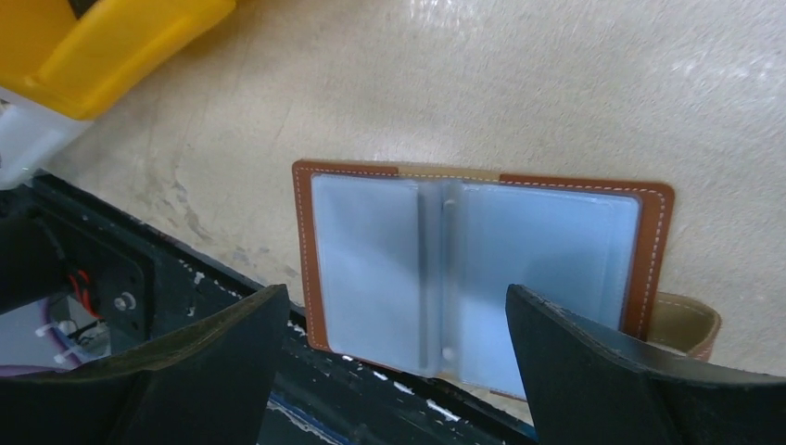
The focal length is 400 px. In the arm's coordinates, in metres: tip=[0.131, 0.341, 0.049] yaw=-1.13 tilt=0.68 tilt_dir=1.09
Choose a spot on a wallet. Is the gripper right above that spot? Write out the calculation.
Wallet: at (424, 235)
Going straight down, the gripper lands at: (427, 269)
Offset right in the picture ≈ -0.003 m
Offset up in the picture ≈ 0.016 m
Picture right, in the arm's axes = (cos(yaw), sin(yaw)) = (cos(-1.13), sin(-1.13)) = (0.427, -0.904)
Picture up, in the arm's axes = (-sin(yaw), cos(yaw)) = (0.904, 0.427)
Move = offset right × picture right + offset up × picture up = -0.003 × (0.427, -0.904) + 0.016 × (0.904, 0.427) = (0.013, 0.010) m
Target = tip + move = (0.131, 0.341) + (0.013, 0.010) = (0.144, 0.351) m
Length of the move = √(0.013² + 0.010²) = 0.016 m
Lined up (within 0.02 m)? 0.016 < 0.02, so yes
